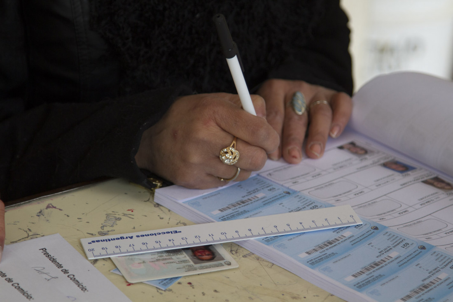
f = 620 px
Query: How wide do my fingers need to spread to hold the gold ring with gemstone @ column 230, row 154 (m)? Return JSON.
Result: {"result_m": 0.016}
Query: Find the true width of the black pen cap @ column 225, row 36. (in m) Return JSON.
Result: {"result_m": 0.010}
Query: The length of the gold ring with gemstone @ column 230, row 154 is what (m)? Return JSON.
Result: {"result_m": 0.024}
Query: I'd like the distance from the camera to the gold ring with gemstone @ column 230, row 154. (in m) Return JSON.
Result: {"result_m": 0.507}
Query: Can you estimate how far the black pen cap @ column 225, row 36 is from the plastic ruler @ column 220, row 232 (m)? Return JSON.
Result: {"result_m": 0.154}
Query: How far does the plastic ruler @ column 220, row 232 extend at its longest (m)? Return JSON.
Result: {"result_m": 0.202}
